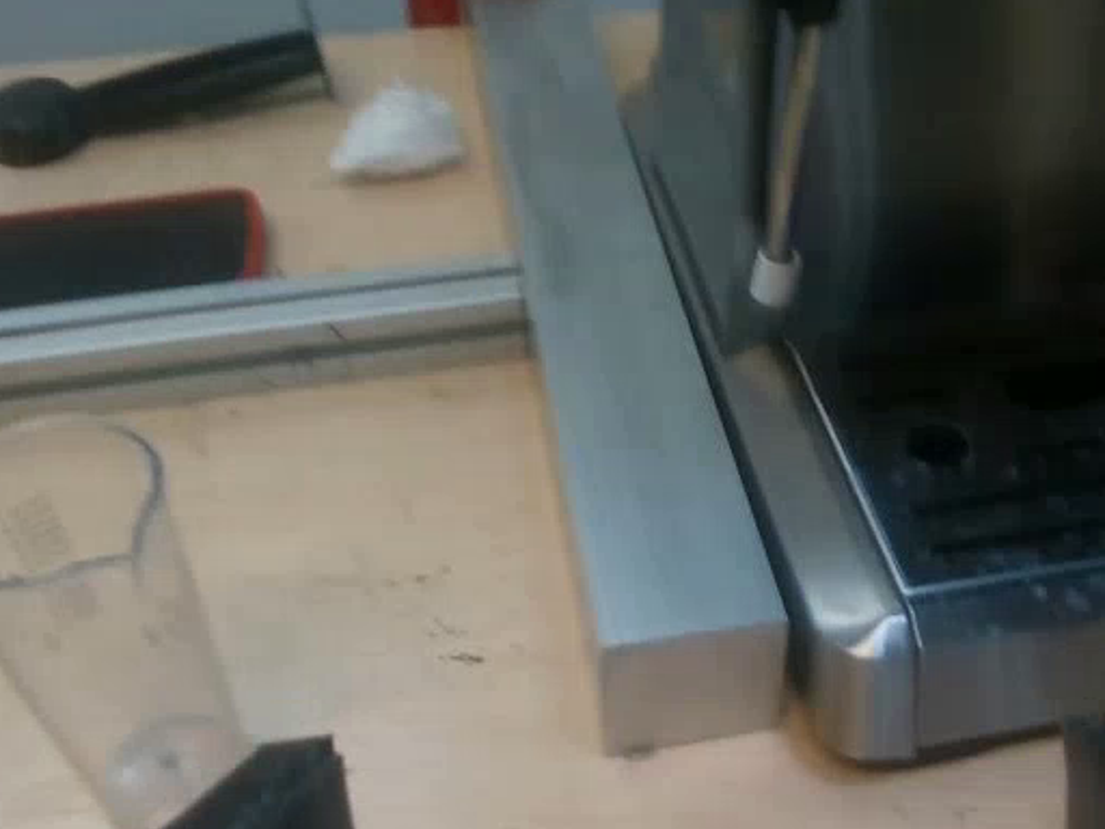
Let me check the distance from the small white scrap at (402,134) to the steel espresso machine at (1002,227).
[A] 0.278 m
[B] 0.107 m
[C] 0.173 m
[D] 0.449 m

[A] 0.278 m

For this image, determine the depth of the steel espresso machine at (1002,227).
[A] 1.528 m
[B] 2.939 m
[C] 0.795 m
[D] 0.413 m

[D] 0.413 m

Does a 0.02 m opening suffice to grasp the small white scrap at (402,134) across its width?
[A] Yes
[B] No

[B] No

